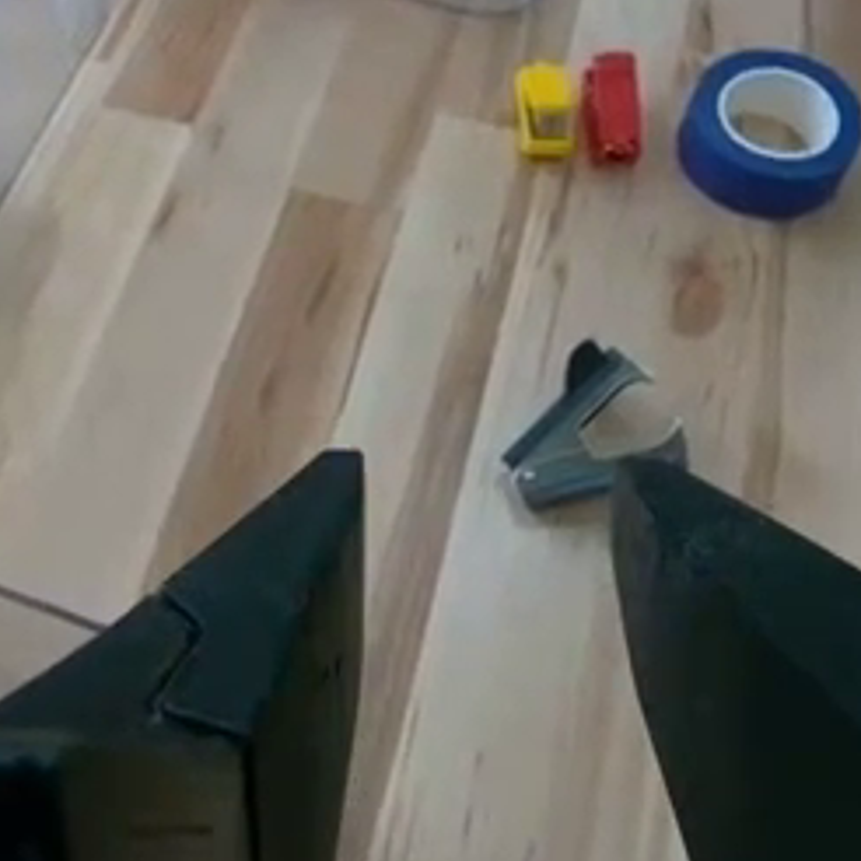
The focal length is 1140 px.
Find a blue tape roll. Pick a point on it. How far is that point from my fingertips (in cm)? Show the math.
Where the fingertips would meet: pixel (494, 528), depth: about 11.0 cm
Blue tape roll: pixel (768, 180), depth: about 41.0 cm
Forward = object depth - fingertip depth = 41.0 - 11.0 = 30.0 cm
Right of the fingertips: about 12.7 cm
Down from the fingertips: about -7.3 cm
Distance = sqrt(forward^2 + right^2 + down^2) = sqrt(30.0^2 + 12.7^2 + (-7.3)^2) = 33.4 cm
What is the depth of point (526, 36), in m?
0.470
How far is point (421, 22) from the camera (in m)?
0.473
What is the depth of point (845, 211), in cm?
42.9
